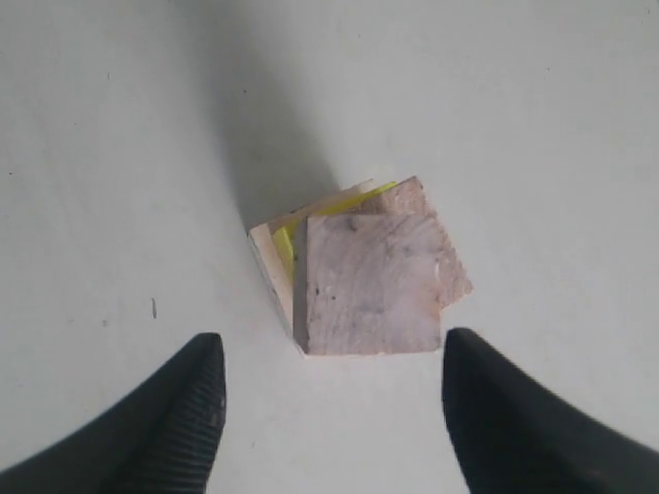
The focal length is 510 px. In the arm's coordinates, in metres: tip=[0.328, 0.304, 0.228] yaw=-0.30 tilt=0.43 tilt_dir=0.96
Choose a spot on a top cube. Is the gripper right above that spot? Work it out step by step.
Top cube: at (371, 283)
Where the gripper would land: (322, 352)
Gap right in the picture ≈ 0.014 m
Gap up in the picture ≈ 0.019 m
Picture right, in the arm's axes = (cos(yaw), sin(yaw)) = (cos(-0.30), sin(-0.30)) = (0.955, -0.296)
Picture up, in the arm's axes = (-sin(yaw), cos(yaw)) = (0.296, 0.955)
Move = gap right · picture right + gap up · picture up = 0.014 · (0.955, -0.296) + 0.019 · (0.296, 0.955) = (0.019, 0.014) m
Target = tip + move = (0.328, 0.304) + (0.019, 0.014) = (0.347, 0.318) m
Length of the move = √(0.019² + 0.014²) = 0.024 m
Lined up (within 0.02 m)? 0.024 ≥ 0.02, so no
